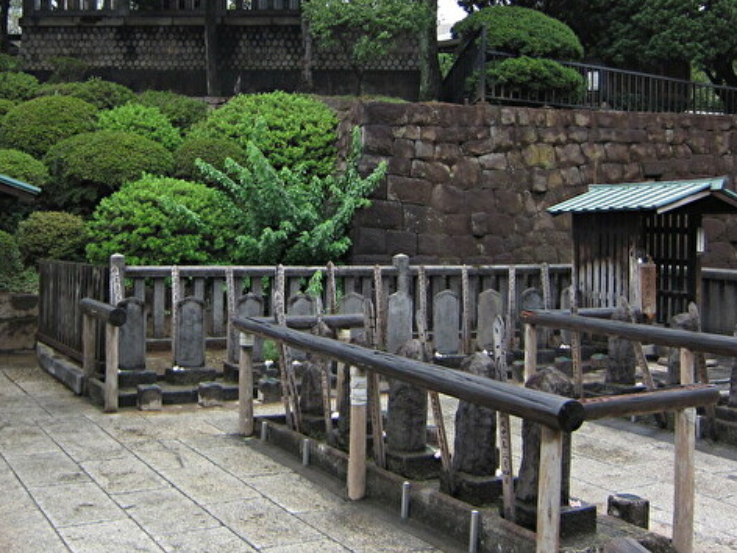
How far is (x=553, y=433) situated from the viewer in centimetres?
450

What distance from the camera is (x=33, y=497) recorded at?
6042mm

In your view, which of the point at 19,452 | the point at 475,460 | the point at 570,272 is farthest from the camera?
the point at 570,272

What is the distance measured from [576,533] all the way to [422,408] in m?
1.44

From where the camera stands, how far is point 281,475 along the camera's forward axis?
6669 mm

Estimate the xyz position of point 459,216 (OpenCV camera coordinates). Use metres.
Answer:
(1.50, -1.00, 15.28)

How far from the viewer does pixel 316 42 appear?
21182mm

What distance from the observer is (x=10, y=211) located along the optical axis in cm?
1486

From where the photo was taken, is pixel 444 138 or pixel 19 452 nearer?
pixel 19 452

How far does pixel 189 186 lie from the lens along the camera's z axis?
1386 cm

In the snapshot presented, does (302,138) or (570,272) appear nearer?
(570,272)

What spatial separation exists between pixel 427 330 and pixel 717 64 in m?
14.9

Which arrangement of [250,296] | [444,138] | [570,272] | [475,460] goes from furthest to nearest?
[444,138] > [570,272] > [250,296] > [475,460]

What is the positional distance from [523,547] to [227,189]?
35.4 feet

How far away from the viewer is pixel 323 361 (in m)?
7.07

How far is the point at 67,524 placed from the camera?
551 centimetres

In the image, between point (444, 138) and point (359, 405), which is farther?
point (444, 138)

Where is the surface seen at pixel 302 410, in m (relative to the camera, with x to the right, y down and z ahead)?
(-0.53, 1.04, 7.33)

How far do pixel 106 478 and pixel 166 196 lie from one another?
747 centimetres

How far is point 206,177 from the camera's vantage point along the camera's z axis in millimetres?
14734

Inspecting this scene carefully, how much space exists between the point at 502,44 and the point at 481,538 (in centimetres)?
1385

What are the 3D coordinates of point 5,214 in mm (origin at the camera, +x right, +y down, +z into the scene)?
(-5917, -1001, 14765)

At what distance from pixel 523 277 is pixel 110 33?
1387cm
